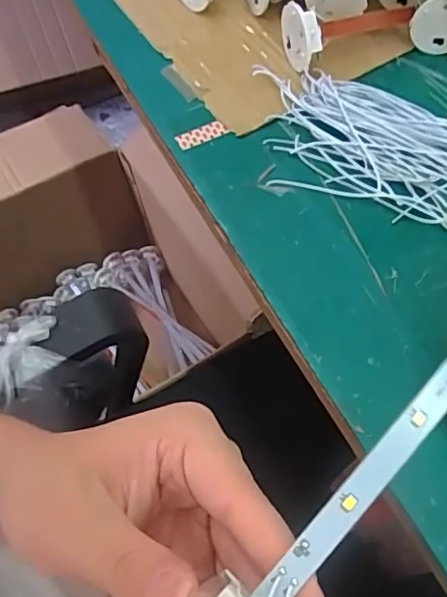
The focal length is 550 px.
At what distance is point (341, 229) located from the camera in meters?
0.312

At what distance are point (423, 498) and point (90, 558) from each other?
14.4cm

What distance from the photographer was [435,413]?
163 mm

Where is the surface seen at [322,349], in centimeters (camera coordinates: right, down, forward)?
(5.2, 2.7, 27.6)

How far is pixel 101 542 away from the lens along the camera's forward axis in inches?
6.72

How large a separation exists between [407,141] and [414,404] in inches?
8.50

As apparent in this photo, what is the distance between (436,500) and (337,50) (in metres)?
0.291

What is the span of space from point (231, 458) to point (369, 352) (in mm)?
115

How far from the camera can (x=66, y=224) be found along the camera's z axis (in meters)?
1.091

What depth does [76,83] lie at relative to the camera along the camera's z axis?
143.2 cm

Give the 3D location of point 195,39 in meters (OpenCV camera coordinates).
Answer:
(-0.016, -0.181, 0.406)

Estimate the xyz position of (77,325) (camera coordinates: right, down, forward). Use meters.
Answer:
(-0.118, 0.025, 0.482)

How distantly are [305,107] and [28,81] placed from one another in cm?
124.1

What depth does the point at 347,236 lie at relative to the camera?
0.308 m

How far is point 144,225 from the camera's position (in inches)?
43.39

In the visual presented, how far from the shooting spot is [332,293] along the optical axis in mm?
291

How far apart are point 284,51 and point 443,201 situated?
15.6 centimetres

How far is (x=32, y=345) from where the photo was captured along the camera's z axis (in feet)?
1.549
